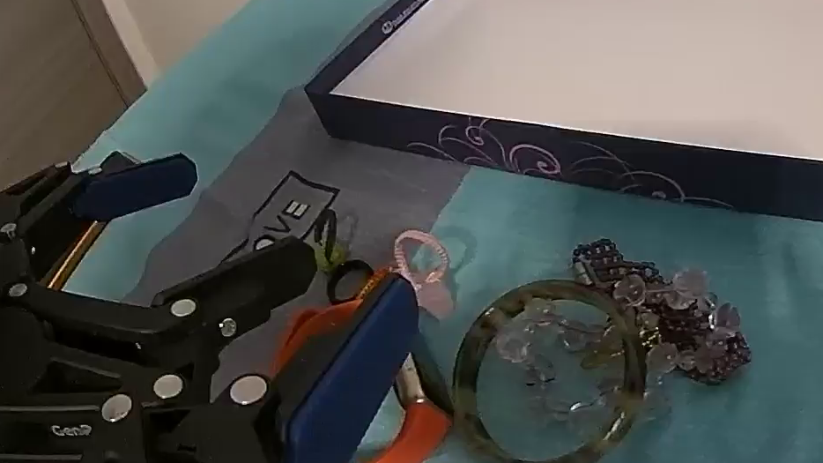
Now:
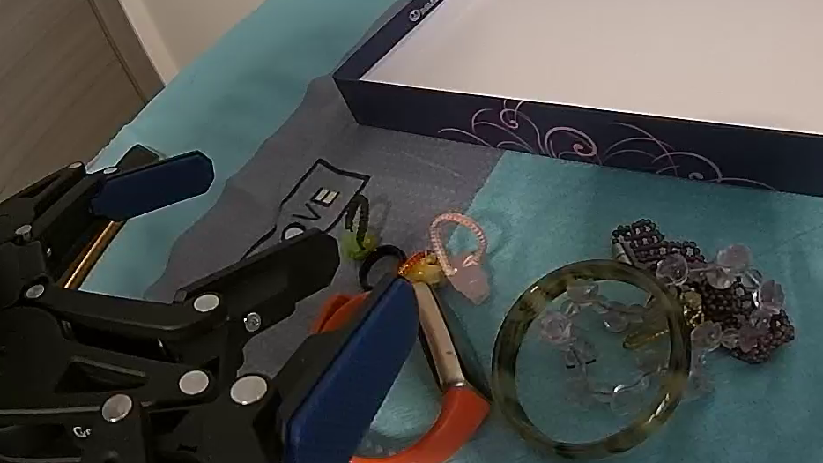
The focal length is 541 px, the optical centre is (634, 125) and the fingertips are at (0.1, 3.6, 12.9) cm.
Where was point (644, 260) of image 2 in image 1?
[604, 279]
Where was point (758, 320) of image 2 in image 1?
[714, 342]
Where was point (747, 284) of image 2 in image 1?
[703, 307]
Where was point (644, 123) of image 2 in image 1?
[606, 143]
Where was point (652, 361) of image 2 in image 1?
[610, 380]
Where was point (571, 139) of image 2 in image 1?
[535, 157]
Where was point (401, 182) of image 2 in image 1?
[369, 196]
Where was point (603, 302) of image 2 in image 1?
[561, 322]
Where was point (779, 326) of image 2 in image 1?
[735, 349]
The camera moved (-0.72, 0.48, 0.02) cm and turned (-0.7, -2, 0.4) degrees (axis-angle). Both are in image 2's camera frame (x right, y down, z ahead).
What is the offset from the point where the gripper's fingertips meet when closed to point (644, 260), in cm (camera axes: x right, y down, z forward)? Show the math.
Same point in image 1: (604, 279)
Lens distortion: too large to triangulate
Estimated depth ≈ 17.2 cm
Right of the camera = (x - centre x) × depth / focal length = (644 - 634) × 17.2 / 541 = 0.3 cm
Down from the camera = (y - centre y) × depth / focal length = (260 - 125) × 17.2 / 541 = 4.3 cm
Offset = (right, down, depth) - fingertips = (0.3, 4.3, 17.2) - (0.1, 3.6, 12.9) = (0.2, 0.7, 4.3) cm
Between the fingers? no
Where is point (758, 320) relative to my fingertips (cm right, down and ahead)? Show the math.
Same point in image 1: (714, 342)
Lens distortion: too large to triangulate
Estimated depth ≈ 14.5 cm
Right of the camera ≈ 3.6 cm
Down from the camera ≈ 5.6 cm
Offset = (right, down, depth) - fingertips = (3.6, 5.6, 14.5) - (0.1, 3.6, 12.9) = (3.5, 2.0, 1.6) cm
Between the fingers? no
